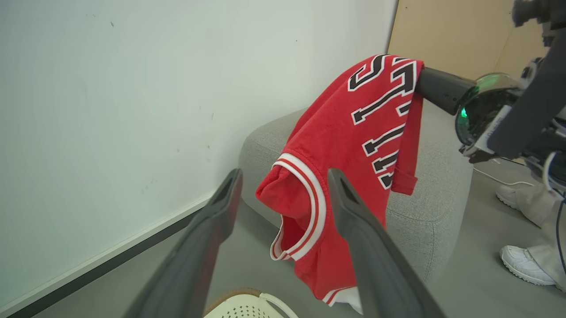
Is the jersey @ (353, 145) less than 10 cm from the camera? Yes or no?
no
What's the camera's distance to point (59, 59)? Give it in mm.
362
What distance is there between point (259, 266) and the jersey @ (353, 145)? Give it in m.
0.531
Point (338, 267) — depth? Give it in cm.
24.5
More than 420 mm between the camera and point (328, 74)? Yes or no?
yes
